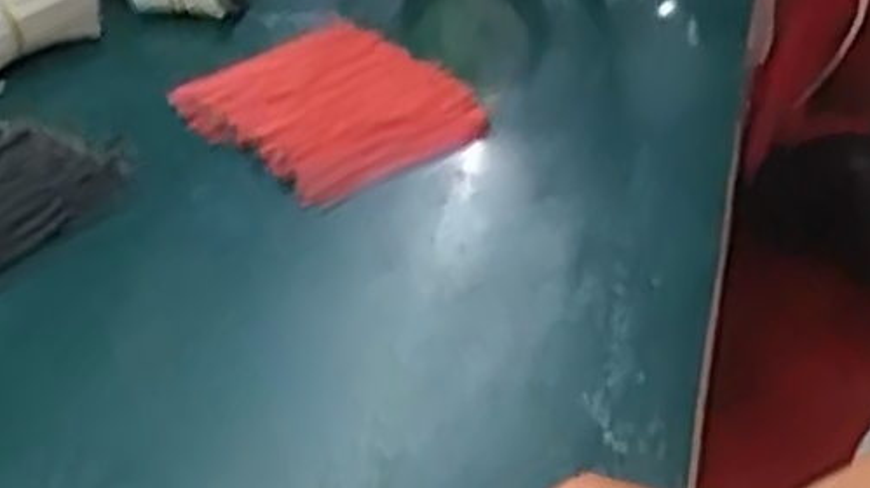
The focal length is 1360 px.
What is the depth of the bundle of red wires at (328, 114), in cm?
56.5
